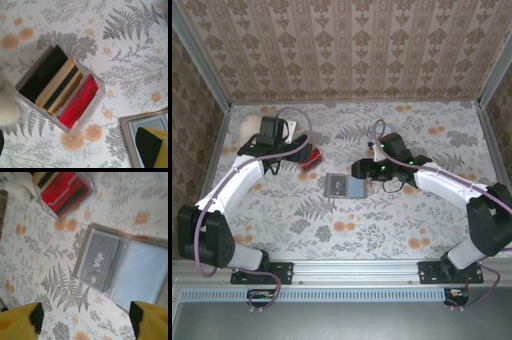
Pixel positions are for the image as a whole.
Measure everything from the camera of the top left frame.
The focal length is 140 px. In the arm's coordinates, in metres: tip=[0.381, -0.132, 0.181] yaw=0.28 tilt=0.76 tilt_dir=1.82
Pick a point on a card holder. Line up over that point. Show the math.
Card holder: at (72, 90)
Spot straight below the gripper: (66, 130)
Offset right in the image: about 0.010 m
Offset up in the image: about 0.065 m
Image right, in the arm's axes = (cos(yaw), sin(yaw)) = (cos(0.28), sin(0.28)) = (0.961, 0.276)
Image up, in the arm's axes = (-sin(yaw), cos(yaw)) = (-0.276, 0.961)
Move = offset right * image right + offset up * image up = 0.010 * (0.961, 0.276) + 0.065 * (-0.276, 0.961) = (-0.008, 0.065) m
New position = tip + move = (0.381, -0.132) + (-0.008, 0.065) = (0.373, -0.067) m
Distance to move = sqrt((-0.008)^2 + 0.065^2) = 0.065 m
Already lined up (within 0.02 m)? 0.065 >= 0.02, so no
